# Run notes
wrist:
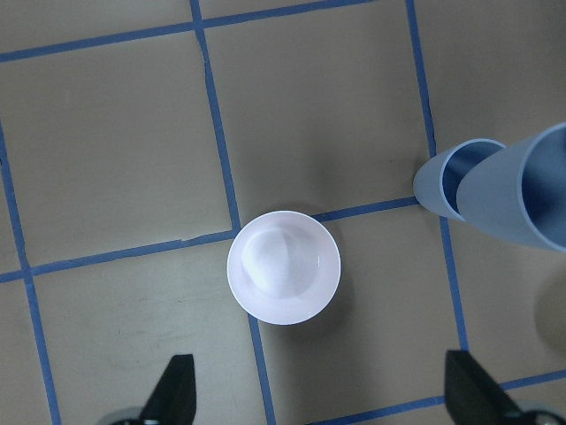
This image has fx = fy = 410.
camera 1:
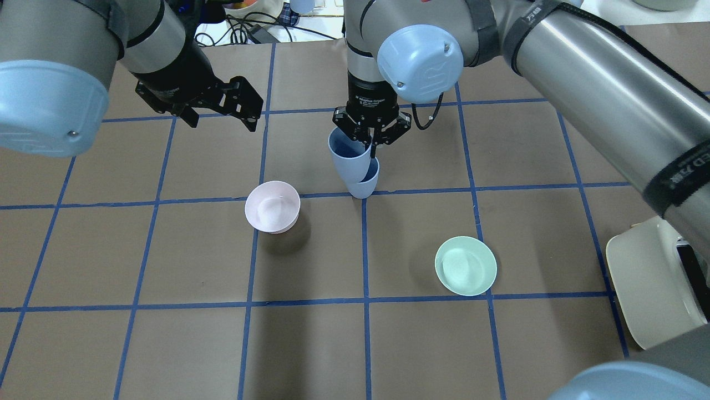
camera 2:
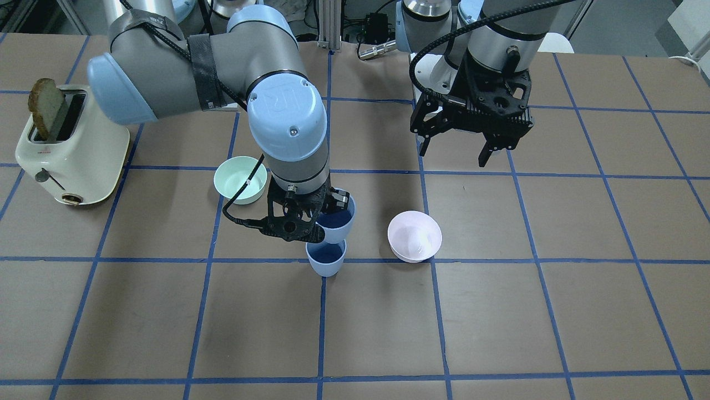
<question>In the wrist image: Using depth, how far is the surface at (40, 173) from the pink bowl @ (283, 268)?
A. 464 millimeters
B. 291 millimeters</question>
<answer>B. 291 millimeters</answer>
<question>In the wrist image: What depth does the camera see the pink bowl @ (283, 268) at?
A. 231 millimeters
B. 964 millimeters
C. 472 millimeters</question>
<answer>C. 472 millimeters</answer>
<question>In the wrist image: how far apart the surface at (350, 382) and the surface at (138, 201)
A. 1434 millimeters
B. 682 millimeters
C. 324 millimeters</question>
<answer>C. 324 millimeters</answer>
